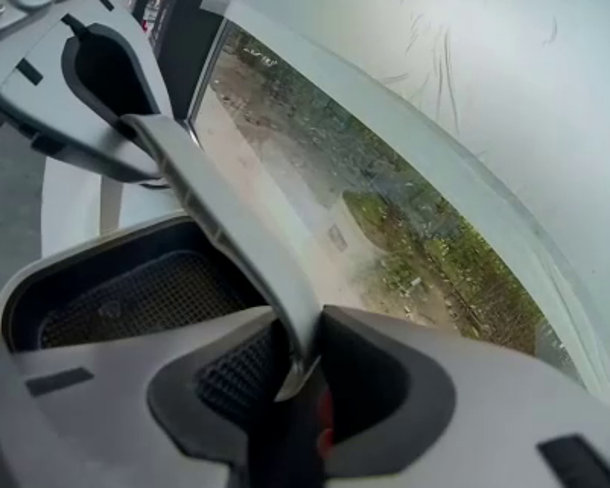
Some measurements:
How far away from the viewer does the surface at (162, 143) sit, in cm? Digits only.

8.6

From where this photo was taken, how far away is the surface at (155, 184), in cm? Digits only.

43.4

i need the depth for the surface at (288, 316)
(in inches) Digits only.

3.8

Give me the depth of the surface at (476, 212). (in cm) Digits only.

18.4

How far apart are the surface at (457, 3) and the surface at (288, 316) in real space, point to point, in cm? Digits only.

30.0

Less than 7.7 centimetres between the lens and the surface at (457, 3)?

no

